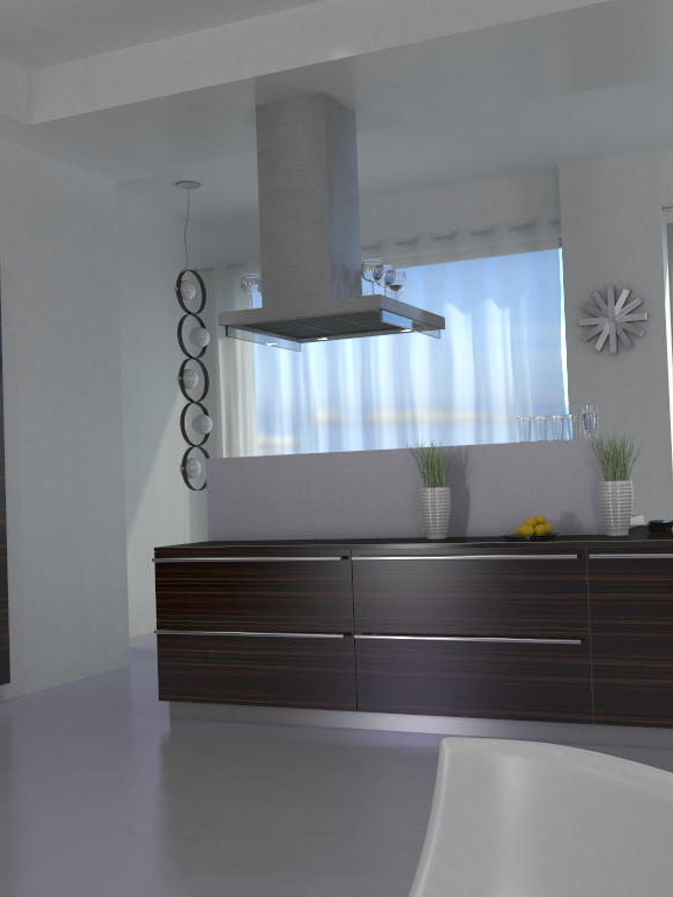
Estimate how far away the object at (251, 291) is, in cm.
579.5
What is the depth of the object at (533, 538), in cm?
469.9
